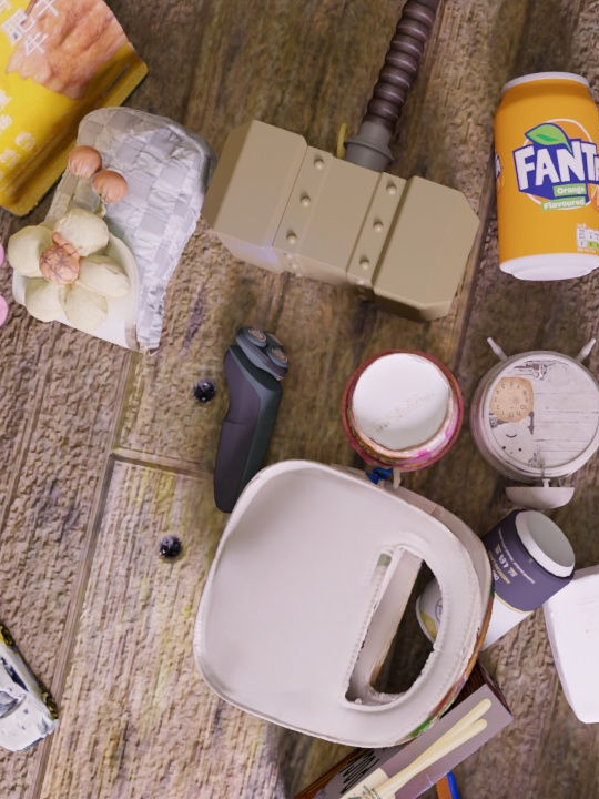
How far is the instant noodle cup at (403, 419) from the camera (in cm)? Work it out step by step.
Opposite edges: (341, 411), (464, 411)
Physical size ≈ 9.0 cm
Apparent size = 464 - 341 = 123 px
Focal length ≈ 1020 px
Depth = focal length × physical size / apparent size = 1020 × 9.0 / 123 = 74.6 cm
